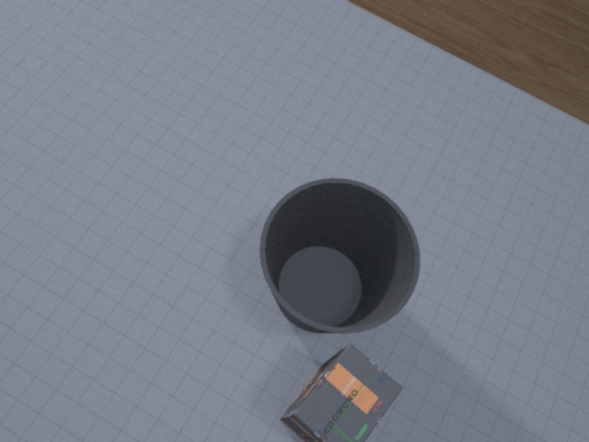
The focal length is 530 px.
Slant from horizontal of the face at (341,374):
0 degrees
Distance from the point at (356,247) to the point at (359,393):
121 millimetres
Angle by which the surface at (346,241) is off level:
80 degrees
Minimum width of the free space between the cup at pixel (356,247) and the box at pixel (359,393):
6 millimetres
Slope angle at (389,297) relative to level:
80 degrees
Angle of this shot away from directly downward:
22 degrees
